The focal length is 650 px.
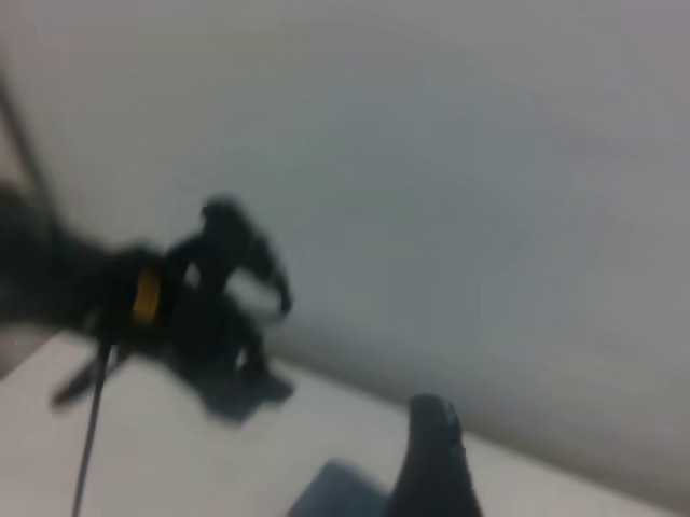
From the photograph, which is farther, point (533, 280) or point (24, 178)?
point (24, 178)

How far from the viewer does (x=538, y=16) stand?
58.9 centimetres

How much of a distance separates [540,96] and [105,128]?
610mm

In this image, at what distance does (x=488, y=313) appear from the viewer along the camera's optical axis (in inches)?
33.01

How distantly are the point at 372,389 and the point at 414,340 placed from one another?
0.423ft

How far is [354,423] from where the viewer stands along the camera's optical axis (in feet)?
3.005

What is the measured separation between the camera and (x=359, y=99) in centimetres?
72.3

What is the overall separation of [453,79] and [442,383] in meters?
0.470

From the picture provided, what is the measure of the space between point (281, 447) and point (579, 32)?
62.6cm

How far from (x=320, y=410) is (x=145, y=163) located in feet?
1.437

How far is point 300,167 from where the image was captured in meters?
0.825

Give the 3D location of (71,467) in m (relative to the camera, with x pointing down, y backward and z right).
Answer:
(0.280, -0.910, -0.368)

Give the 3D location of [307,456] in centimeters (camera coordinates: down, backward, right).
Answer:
(25.8, -88.4, -4.3)

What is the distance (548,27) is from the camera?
0.591m

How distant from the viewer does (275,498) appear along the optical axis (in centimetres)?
84.3

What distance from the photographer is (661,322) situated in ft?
2.400

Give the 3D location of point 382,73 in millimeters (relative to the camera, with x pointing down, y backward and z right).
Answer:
(-201, -692, 45)

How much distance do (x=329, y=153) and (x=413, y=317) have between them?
0.264 metres

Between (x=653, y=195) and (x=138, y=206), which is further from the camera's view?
(x=138, y=206)

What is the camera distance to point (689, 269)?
67.9cm
